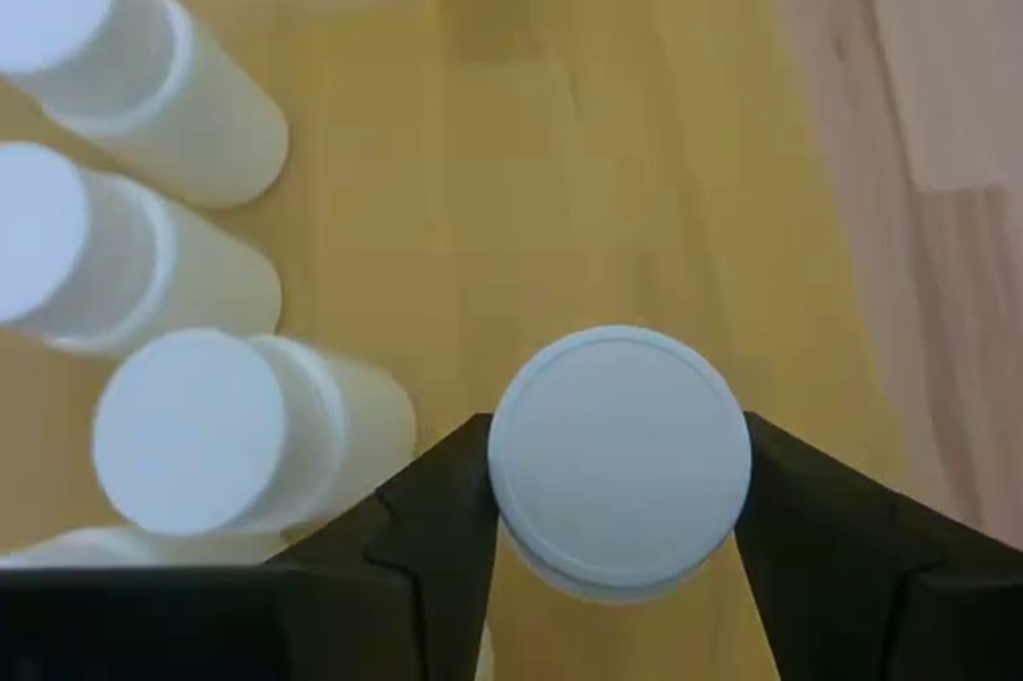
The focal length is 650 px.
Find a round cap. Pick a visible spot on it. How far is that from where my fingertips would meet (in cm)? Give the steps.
Where the fingertips would meet: pixel (619, 437), depth ≈ 10.9 cm
Round cap: pixel (618, 439), depth ≈ 8.7 cm
Forward = object depth - fingertip depth = 8.7 - 10.9 = -2.2 cm
Right of the fingertips ≈ -0.2 cm
Down from the fingertips ≈ -0.3 cm
Straight-line distance = √(forward² + right² + down²) = √((-2.2)² + (-0.2)² + (-0.3)²) = 2.2 cm
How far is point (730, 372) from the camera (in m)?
0.18
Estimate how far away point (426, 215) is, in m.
0.19
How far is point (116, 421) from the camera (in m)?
0.11
